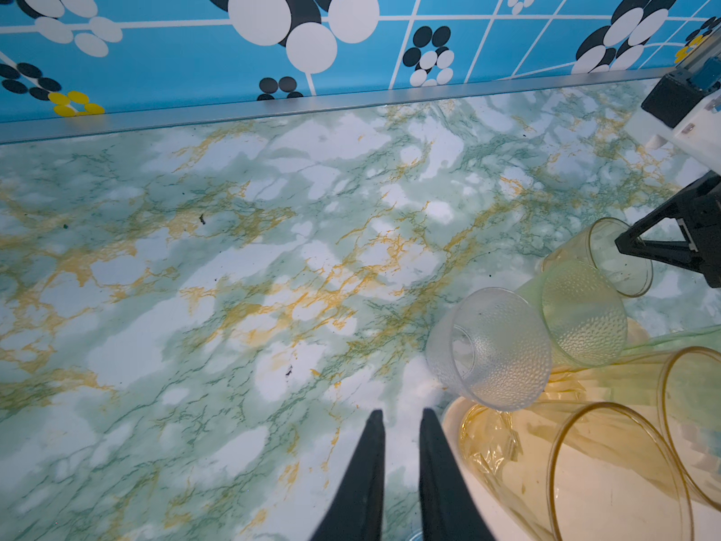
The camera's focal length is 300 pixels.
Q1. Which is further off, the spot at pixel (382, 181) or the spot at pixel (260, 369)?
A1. The spot at pixel (382, 181)

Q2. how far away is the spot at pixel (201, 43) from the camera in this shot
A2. 30.2 cm

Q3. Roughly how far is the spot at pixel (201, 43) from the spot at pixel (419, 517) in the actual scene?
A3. 44.9 cm

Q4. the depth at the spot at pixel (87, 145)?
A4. 31.0 cm

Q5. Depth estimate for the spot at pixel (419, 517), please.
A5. 25.8 cm

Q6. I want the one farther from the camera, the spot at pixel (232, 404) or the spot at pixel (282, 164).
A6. The spot at pixel (282, 164)

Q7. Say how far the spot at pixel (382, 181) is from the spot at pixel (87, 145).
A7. 28.2 cm

